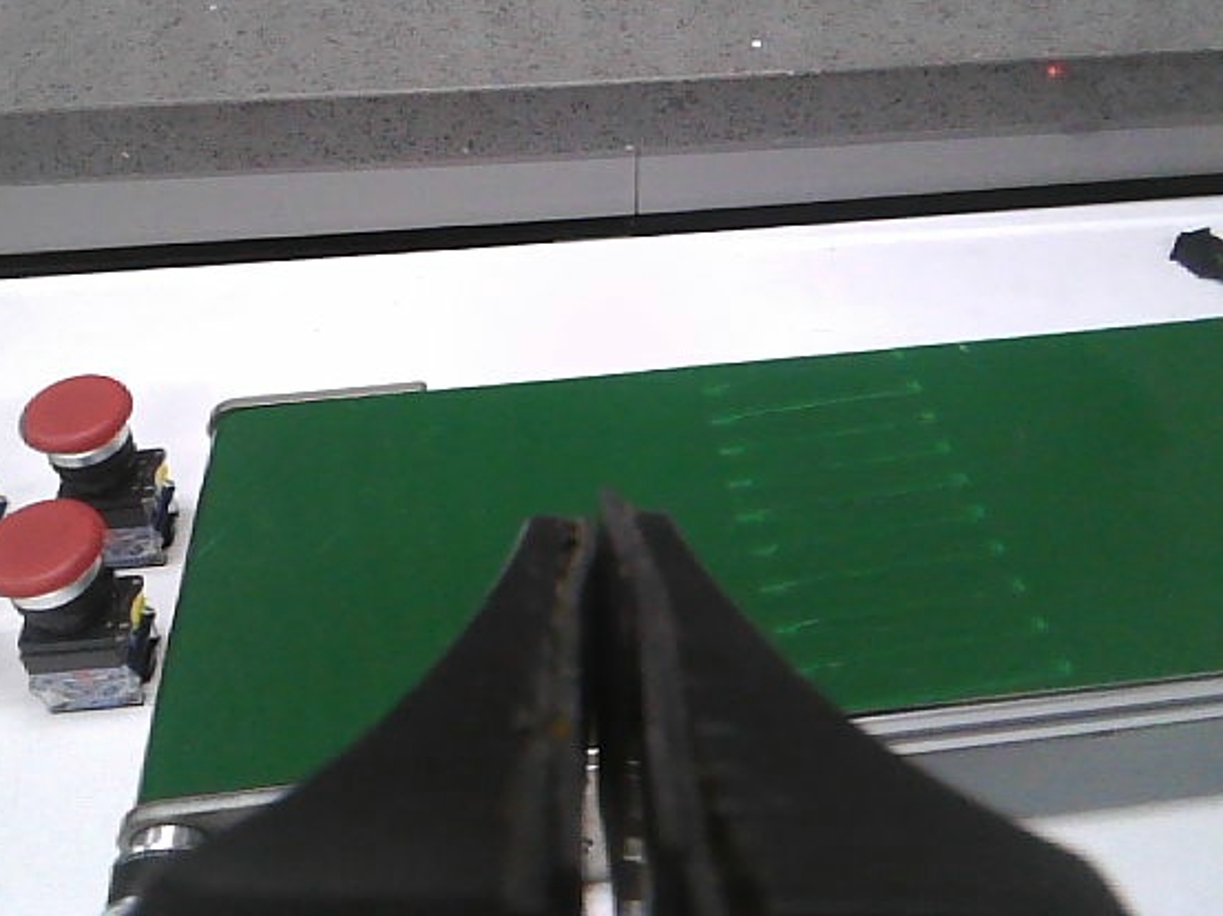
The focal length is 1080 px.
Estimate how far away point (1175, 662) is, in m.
0.312
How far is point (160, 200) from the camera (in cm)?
56.2
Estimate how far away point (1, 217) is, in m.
0.561
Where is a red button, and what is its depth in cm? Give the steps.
Location: (74, 417)
Edge pixels: (23, 413), (129, 413)
Apparent size = 129 - 23 = 106 px
True size ≈ 3.7 cm
Depth = focal length * true size / apparent size = 1080 * 3.7 / 106 = 37.7 cm
